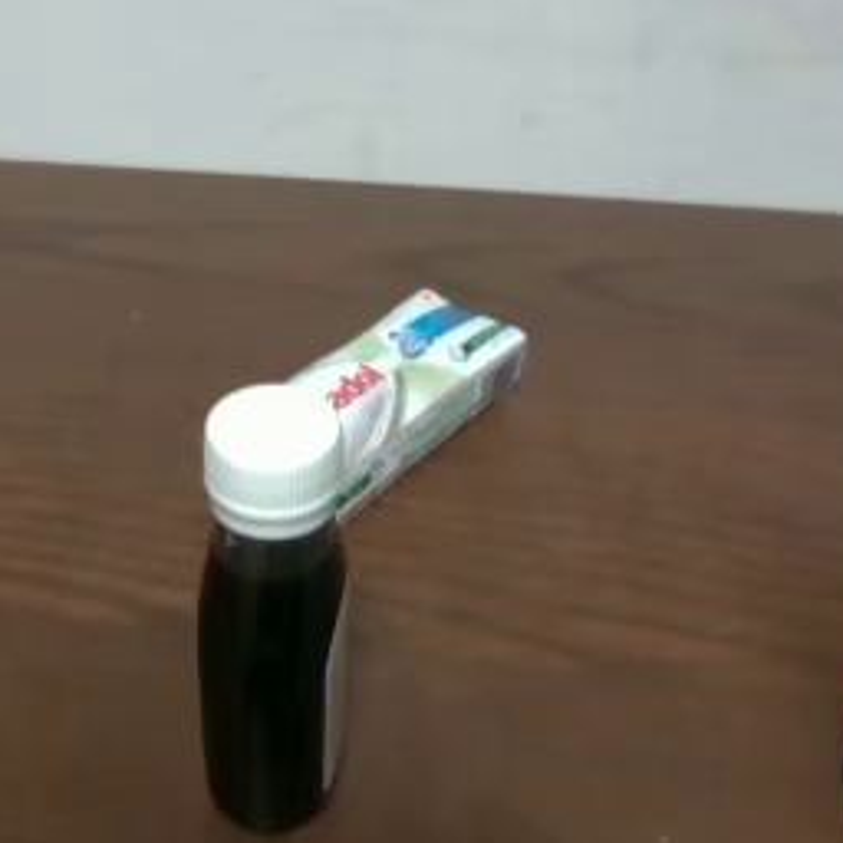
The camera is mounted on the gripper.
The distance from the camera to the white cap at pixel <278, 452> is 227 mm.
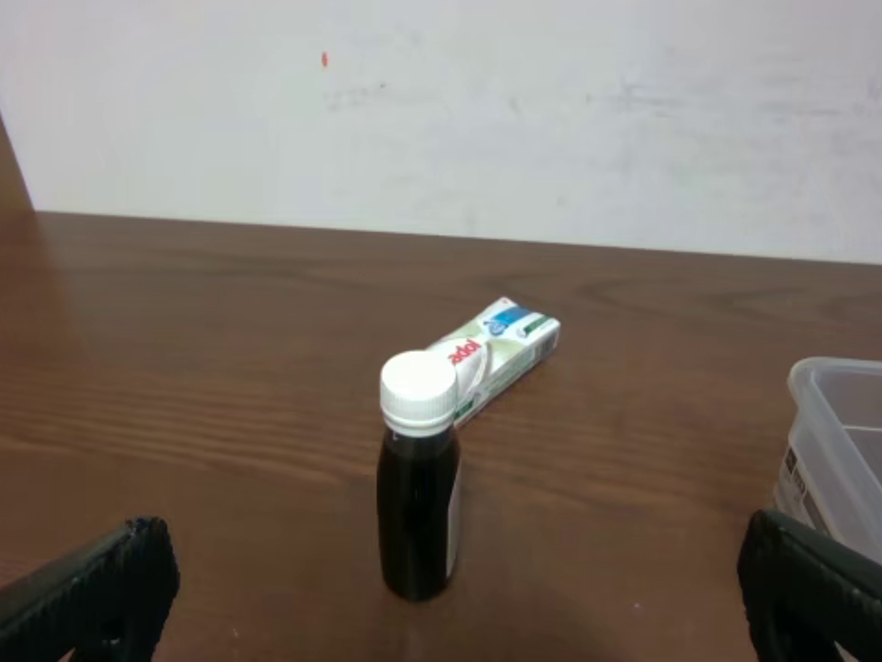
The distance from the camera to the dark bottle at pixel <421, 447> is 233 mm.
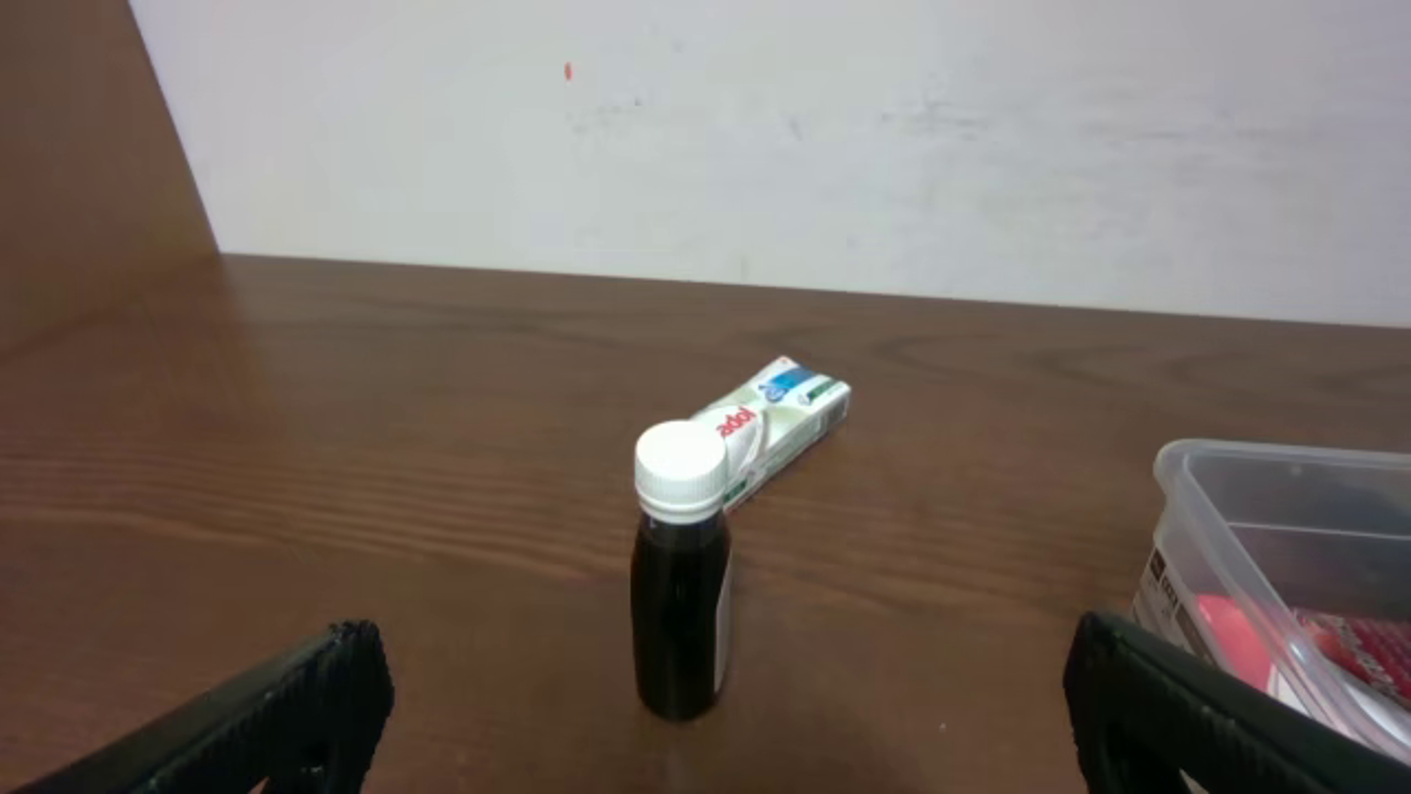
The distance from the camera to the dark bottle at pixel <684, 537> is 234 mm.
